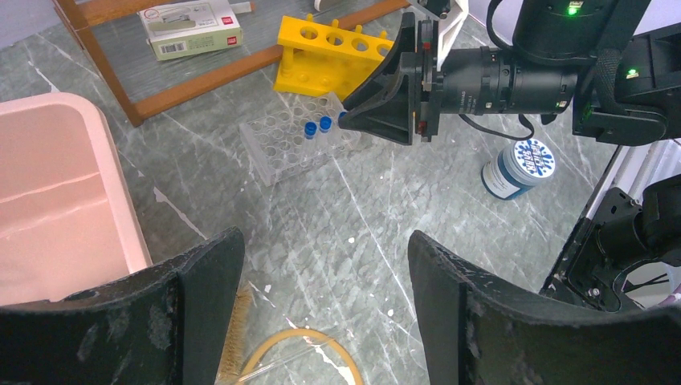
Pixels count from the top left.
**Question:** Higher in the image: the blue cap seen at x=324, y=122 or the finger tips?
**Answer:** The blue cap seen at x=324, y=122

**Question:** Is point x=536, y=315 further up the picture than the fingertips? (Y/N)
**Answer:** N

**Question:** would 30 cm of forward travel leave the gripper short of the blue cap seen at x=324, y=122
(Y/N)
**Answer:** N

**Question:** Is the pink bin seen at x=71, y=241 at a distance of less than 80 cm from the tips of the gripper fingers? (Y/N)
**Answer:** Y

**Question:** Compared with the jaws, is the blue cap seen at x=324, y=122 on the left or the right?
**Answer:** Left

